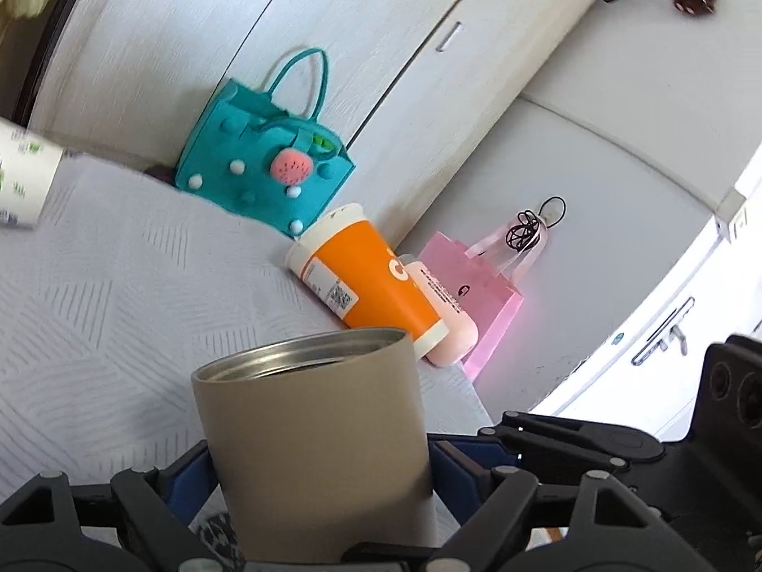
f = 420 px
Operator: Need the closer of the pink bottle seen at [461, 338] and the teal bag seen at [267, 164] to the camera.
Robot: The pink bottle.
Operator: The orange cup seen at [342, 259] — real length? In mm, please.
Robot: 135 millimeters.
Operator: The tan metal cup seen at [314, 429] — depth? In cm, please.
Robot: 10.3 centimeters.
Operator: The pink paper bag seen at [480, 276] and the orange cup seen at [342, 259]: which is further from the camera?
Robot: The pink paper bag.
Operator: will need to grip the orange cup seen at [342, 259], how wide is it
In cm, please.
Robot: 6.6 centimeters.
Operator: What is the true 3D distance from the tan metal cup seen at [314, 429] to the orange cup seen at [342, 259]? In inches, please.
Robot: 9.5 inches.
